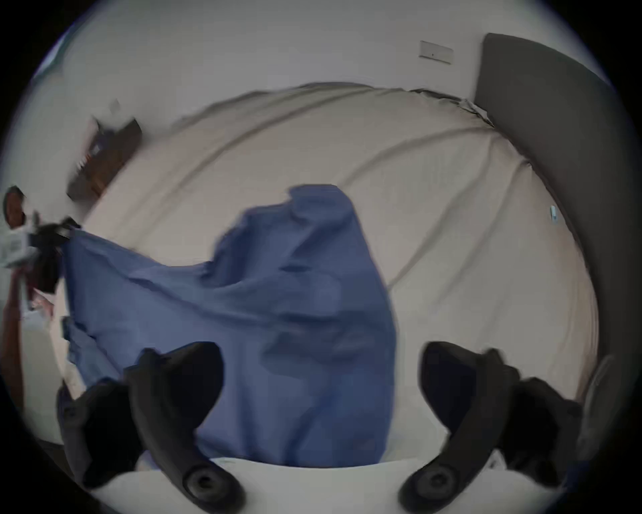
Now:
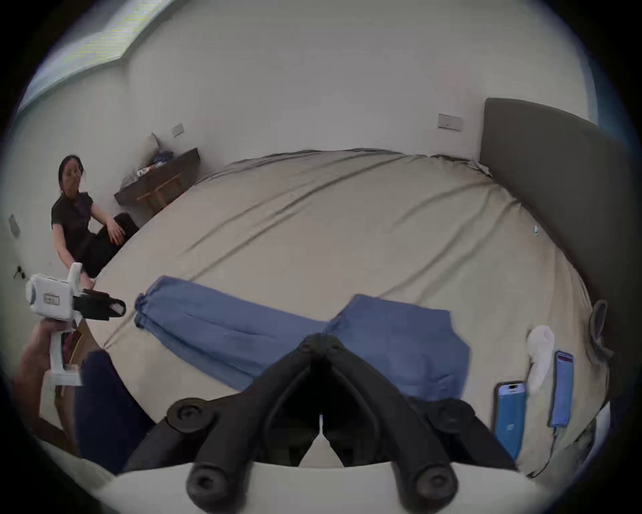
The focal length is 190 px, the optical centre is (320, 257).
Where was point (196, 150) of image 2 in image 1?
[135, 121]
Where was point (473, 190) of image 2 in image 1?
[469, 137]
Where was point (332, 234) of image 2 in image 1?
[216, 233]
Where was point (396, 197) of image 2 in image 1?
[341, 146]
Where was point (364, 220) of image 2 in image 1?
[272, 196]
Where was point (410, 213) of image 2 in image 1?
[358, 176]
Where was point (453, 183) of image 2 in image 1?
[440, 125]
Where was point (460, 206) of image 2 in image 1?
[450, 161]
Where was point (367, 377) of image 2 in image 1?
on the gripper
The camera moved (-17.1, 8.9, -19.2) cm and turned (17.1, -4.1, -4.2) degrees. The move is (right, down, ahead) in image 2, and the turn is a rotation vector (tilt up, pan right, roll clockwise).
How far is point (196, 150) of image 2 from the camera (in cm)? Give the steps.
In image 1: (135, 121)
Lens distortion: too large to triangulate
Depth by eye ≈ 131.3 cm
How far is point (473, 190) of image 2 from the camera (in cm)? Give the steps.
In image 1: (469, 137)
Lens distortion: too large to triangulate
Depth by eye ≈ 61.1 cm
